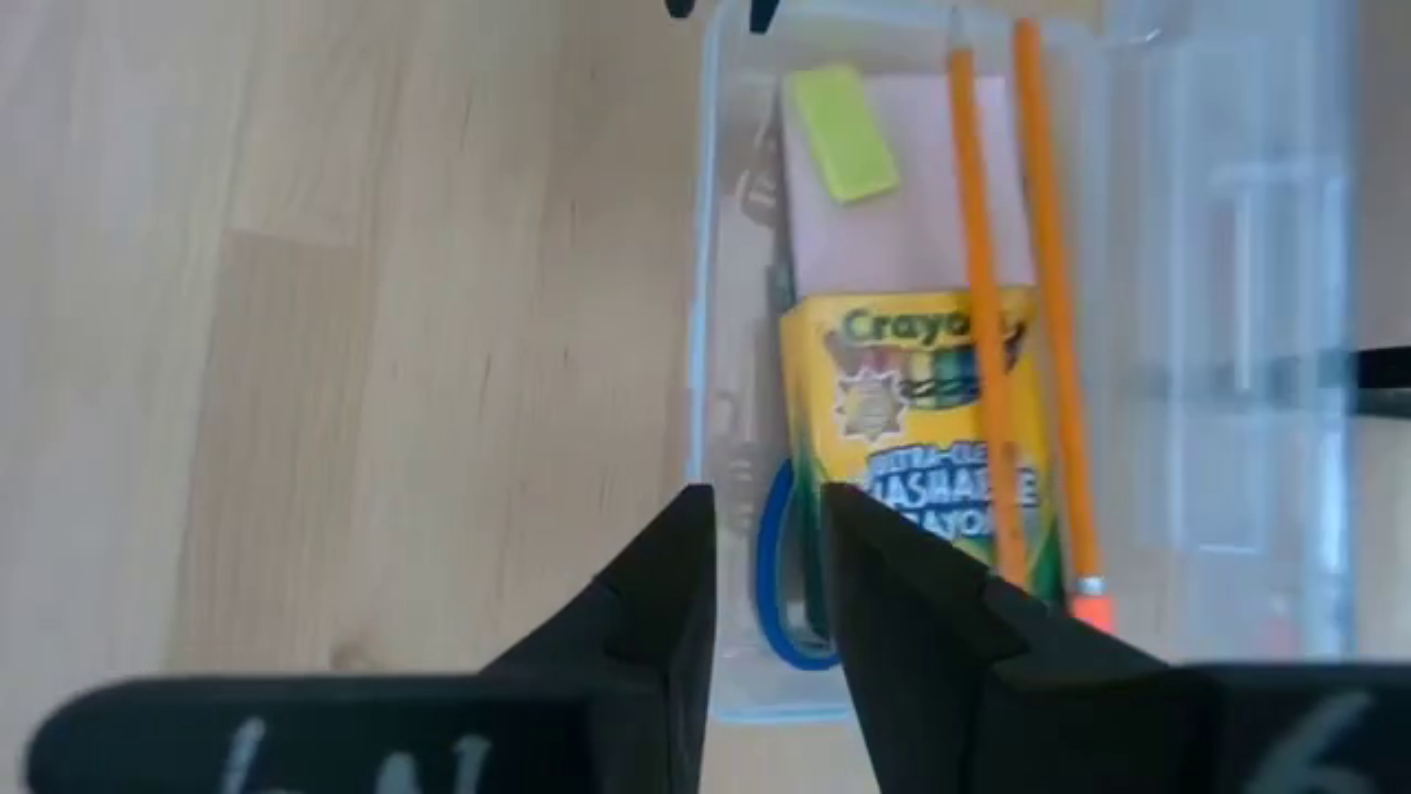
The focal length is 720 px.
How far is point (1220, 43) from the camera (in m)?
0.262
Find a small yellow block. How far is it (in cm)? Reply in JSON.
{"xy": [838, 129], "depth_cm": 23.3}
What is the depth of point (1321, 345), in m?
0.264
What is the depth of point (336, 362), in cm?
21.8
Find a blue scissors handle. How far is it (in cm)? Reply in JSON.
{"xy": [770, 585], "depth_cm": 22.6}
